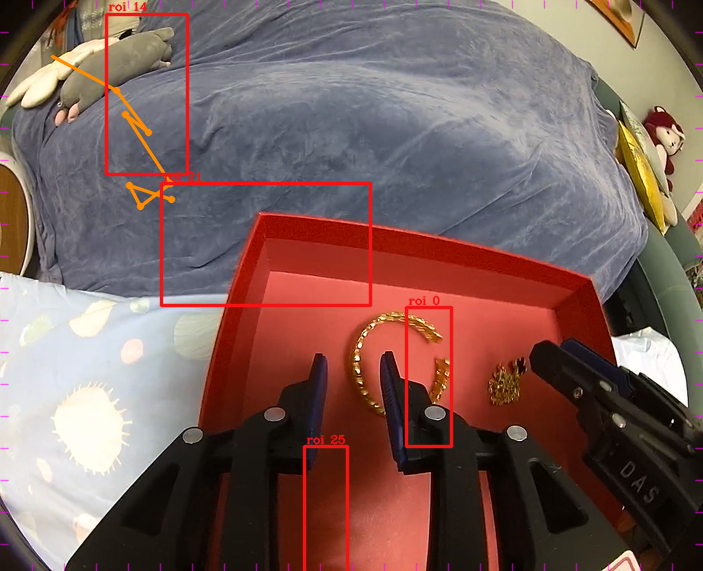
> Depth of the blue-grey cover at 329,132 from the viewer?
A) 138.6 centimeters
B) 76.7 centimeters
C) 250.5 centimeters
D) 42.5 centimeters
D)
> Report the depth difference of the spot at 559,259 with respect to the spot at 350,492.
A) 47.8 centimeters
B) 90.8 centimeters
A)
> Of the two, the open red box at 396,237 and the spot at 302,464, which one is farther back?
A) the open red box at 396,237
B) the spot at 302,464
A)
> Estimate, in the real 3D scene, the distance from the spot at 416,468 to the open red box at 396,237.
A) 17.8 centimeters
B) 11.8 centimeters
B)
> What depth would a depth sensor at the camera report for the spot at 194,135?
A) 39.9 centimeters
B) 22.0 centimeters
A)
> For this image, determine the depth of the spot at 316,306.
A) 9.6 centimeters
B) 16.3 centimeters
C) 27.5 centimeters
B)
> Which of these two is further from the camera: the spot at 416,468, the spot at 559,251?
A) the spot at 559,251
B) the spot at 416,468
A)
